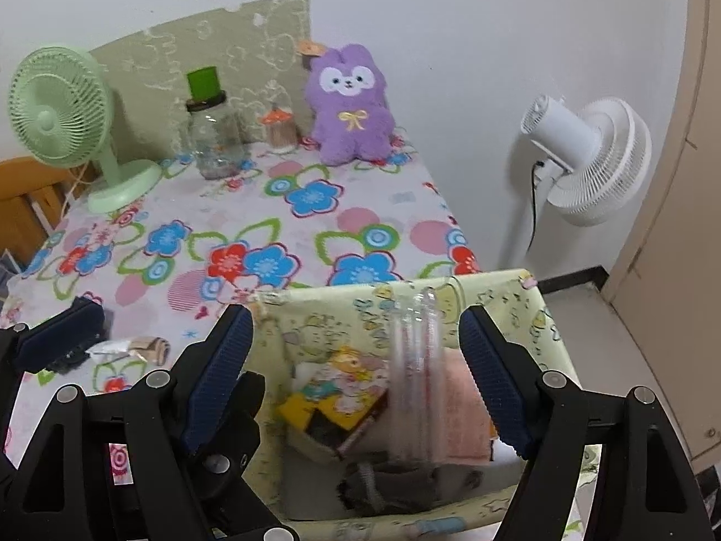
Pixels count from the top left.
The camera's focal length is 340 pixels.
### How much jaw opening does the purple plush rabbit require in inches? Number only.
4.7

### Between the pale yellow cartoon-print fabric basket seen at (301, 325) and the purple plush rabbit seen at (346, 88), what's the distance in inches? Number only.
16.2

